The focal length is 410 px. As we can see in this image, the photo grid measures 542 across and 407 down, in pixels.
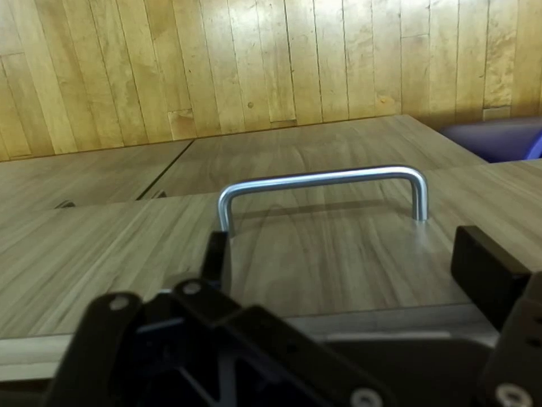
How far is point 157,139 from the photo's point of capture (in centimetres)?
90.0

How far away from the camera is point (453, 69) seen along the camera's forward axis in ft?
2.782

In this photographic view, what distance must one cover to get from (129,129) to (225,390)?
34.30 inches

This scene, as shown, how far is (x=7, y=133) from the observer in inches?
35.56

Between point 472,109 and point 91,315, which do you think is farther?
point 472,109

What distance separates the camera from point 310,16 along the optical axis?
816mm

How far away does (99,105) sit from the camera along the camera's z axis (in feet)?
2.882

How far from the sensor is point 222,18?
0.818 m

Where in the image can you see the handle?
[322,178]

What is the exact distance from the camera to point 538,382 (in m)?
0.075

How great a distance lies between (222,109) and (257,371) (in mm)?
830

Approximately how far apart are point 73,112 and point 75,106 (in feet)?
0.048

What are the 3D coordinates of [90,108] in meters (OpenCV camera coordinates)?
(-0.388, -0.204, 0.881)

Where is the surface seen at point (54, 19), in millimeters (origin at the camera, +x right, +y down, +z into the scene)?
(-436, -370, 825)

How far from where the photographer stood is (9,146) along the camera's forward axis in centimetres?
91.2

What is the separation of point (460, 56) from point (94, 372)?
36.34 inches

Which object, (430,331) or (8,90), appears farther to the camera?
(8,90)

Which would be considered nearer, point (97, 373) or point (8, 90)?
point (97, 373)
